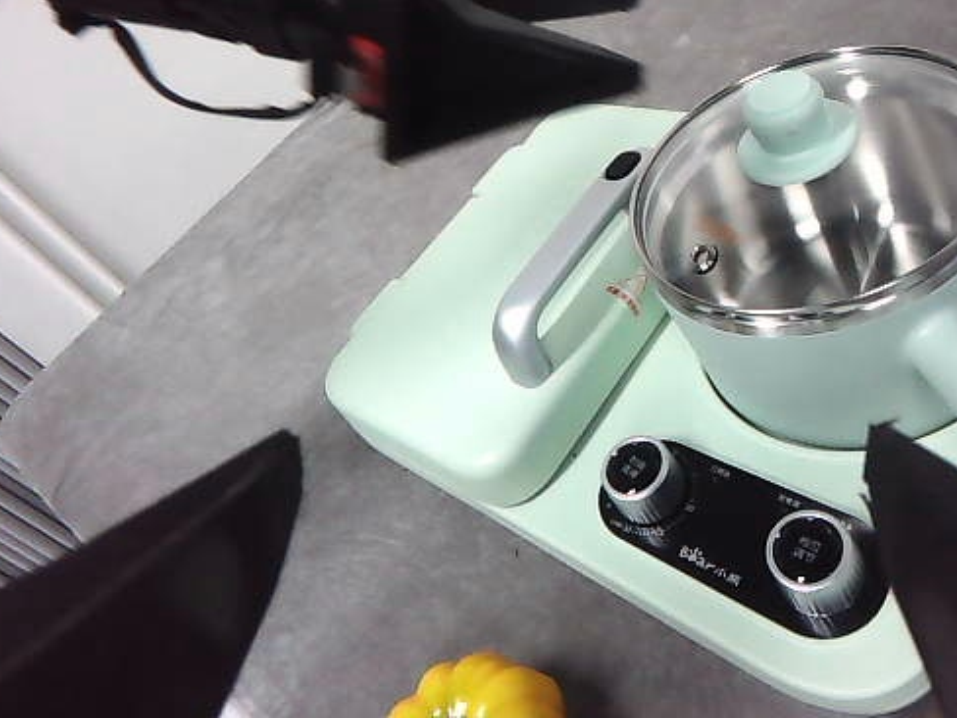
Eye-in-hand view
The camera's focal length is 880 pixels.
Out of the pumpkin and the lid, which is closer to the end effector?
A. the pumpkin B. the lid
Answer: B
